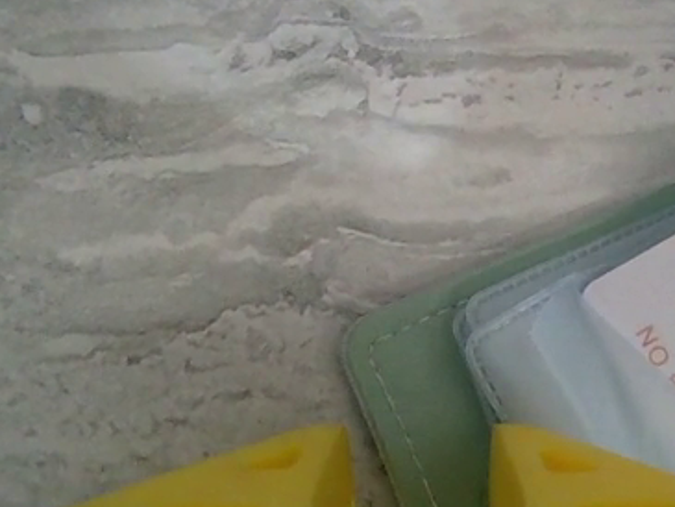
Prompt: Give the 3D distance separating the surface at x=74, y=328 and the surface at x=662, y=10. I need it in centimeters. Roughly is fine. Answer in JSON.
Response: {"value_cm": 10}

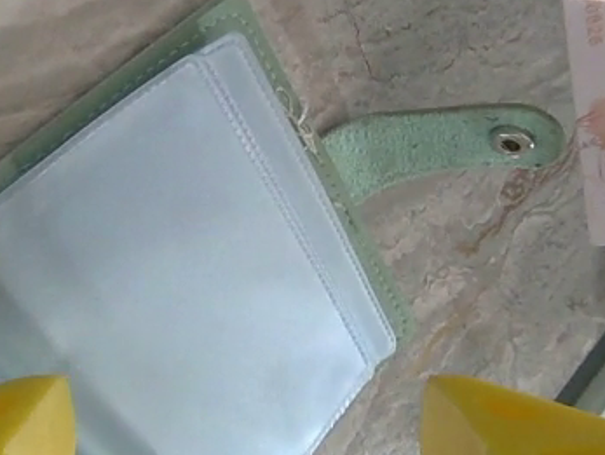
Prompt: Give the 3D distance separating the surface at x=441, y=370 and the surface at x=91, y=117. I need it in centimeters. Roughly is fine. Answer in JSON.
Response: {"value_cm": 14}

